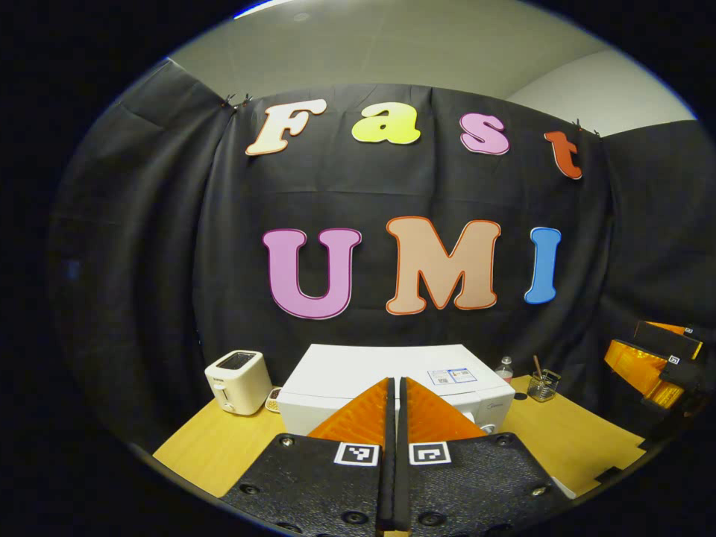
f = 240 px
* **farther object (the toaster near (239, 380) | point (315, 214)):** point (315, 214)
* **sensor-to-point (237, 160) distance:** 70.2cm
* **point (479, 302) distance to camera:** 64.6cm
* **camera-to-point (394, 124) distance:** 65.8cm
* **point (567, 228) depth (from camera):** 60.9cm
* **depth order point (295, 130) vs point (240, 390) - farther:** point (295, 130)
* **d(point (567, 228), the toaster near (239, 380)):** 119.2cm
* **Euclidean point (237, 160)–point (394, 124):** 56.4cm
